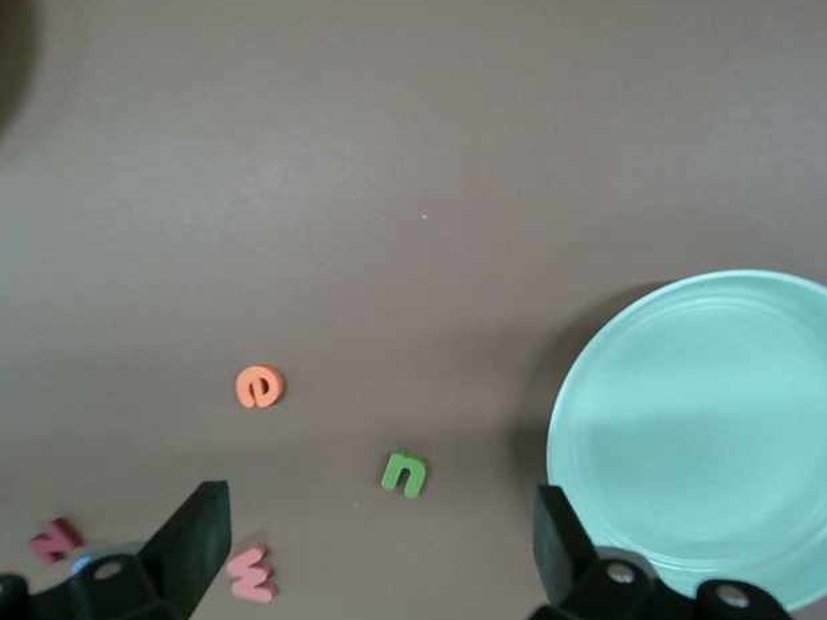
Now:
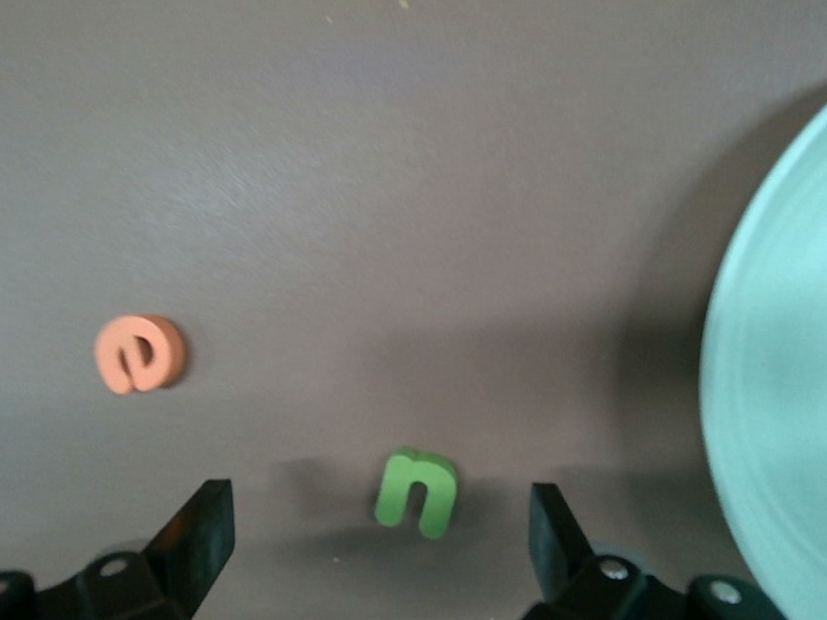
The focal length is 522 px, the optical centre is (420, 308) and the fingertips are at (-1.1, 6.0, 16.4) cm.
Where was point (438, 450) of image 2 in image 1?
[418, 452]
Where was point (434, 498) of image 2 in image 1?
[413, 477]
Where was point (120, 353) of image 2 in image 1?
[250, 386]
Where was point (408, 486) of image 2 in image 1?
[400, 470]
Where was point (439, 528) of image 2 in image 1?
[414, 492]
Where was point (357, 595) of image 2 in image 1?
[366, 525]
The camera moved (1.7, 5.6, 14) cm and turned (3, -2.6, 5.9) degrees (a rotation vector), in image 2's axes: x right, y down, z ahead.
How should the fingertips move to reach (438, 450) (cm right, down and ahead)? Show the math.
In image 1: (418, 452)
Lens distortion: small
Corrected for the turn = (418, 452) rotated by (-3, 2.6, -5.9) degrees = (458, 480)
Shift in y = 480 - 450 = 30 px
Pixels from centre = 480 - 308 = 172 px
Depth = (focal length * move down - pixels from centre * move ahead) / shift = (522 * 5.6 - 172 * 14) / 30 = (2923.2 - 2408) / 30 = 515.2 / 30 = 17.2 cm
Right of the camera = (x - centre x) * depth / focal length = (438 - 420) * 17.2 / 522 = 0.6 cm
Down from the camera = (y - centre y) * depth / focal length = (450 - 308) * 17.2 / 522 = 4.7 cm
From the fingertips = (right, down, depth) - fingertips = (0.6, 4.7, 17.2) - (-1.1, 6.0, 16.4) = (1.7, -1.3, 0.8) cm
Would closing now pinch that exact spot? maybe
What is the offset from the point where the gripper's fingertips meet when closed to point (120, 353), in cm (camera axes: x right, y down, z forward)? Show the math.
In image 1: (250, 386)
Lens distortion: small
Corrected for the turn = (250, 386) rotated by (-3, 2.6, -5.9) degrees = (284, 429)
Shift in x = 284 - 120 = 164 px
Pixels from centre = 284 - 420 = -136 px
Depth = (focal length * move right - pixels from centre * move ahead) / shift = (522 * 1.7 - (-136) * 14) / 164 = (887.4 - (-1904)) / 164 = 2791.4 / 164 = 17.0 cm
Right of the camera = (x - centre x) * depth / focal length = (120 - 420) * 17.0 / 522 = -9.8 cm
Down from the camera = (y - centre y) * depth / focal length = (353 - 308) * 17.0 / 522 = 1.5 cm
From the fingertips = (right, down, depth) - fingertips = (-9.8, 1.5, 17.0) - (-1.1, 6.0, 16.4) = (-8.7, -4.5, 0.6) cm
Would closing now pinch that exact spot? no
